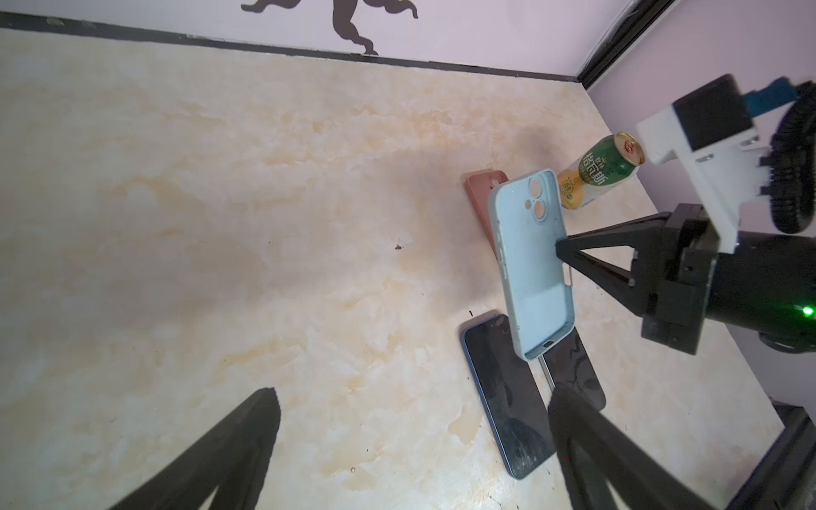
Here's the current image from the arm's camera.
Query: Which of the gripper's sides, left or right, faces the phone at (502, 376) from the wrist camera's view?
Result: right
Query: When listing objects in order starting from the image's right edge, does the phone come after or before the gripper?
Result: before
